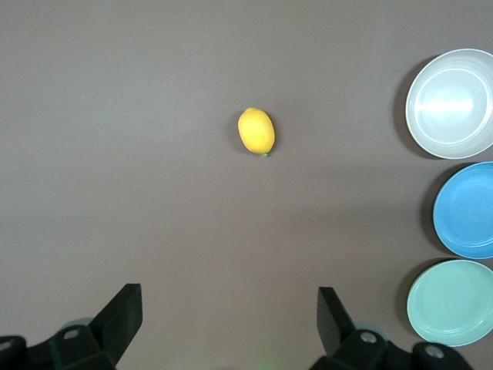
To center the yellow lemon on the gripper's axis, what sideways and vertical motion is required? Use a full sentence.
To point right at the yellow lemon, I need to shift 2.4 cm right and 13.1 cm up.
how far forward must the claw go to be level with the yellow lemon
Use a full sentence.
Looking down the gripper's axis, the fingertips are behind the yellow lemon by 37.6 cm.
